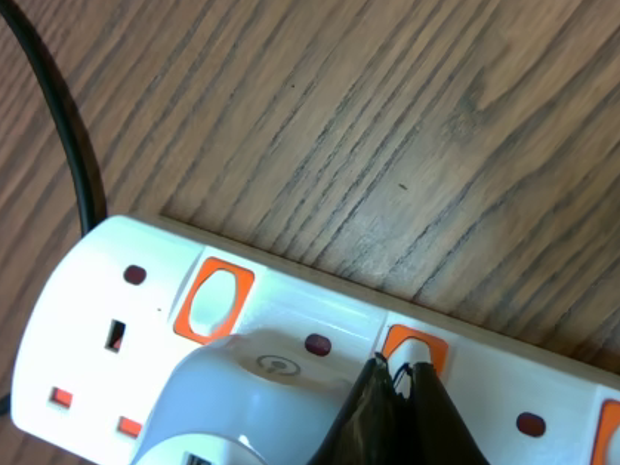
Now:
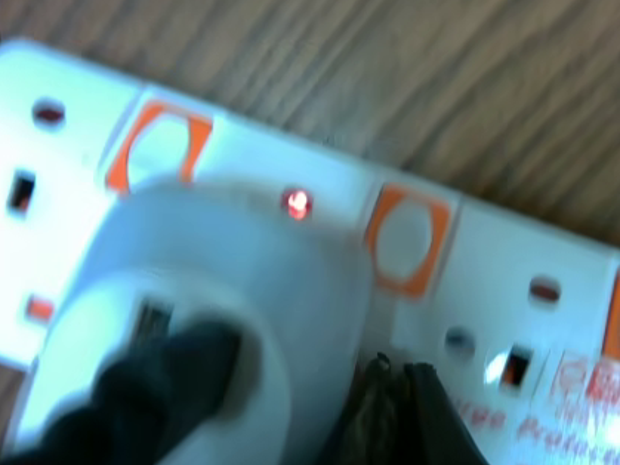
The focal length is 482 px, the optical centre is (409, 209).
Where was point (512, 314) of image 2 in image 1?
[500, 444]
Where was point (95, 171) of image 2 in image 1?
[166, 321]
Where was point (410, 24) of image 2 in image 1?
[417, 173]
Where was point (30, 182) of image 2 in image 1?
[122, 326]
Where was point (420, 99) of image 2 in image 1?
[428, 238]
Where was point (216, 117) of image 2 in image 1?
[257, 271]
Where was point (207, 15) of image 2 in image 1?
[254, 174]
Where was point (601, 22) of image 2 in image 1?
[587, 162]
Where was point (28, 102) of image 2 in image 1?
[121, 269]
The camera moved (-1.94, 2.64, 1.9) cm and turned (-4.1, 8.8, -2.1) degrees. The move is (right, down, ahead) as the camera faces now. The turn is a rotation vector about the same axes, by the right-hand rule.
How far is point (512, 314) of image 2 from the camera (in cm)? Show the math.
In image 1: (500, 444)
Lens distortion: small
With the camera's turn undone = (500, 444) rotated by (4.1, -8.8, 2.1) degrees = (416, 401)
Shift in x = 416 - 512 = -96 px
Pixels from centre = 416 - 409 = 7 px
Depth = (focal length * move right - pixels from centre * move ahead) / shift = (482 * (-1.94) - 7 * 1.9) / (-96) = (-935.08 - 13.3) / (-96) = -948.38 / (-96) = 9.9 cm
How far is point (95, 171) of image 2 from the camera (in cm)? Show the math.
In image 1: (166, 321)
Lens distortion: small
With the camera's turn undone = (166, 321) rotated by (4.1, -8.8, 2.1) degrees = (65, 283)
Shift in y = 283 - 171 = 112 px
Pixels from centre = 283 - 209 = 74 px
Depth = (focal length * move down - pixels from centre * move ahead) / shift = (482 * 2.64 - 74 * 1.9) / 112 = (1272.48 - 140.6) / 112 = 1131.88 / 112 = 10.1 cm
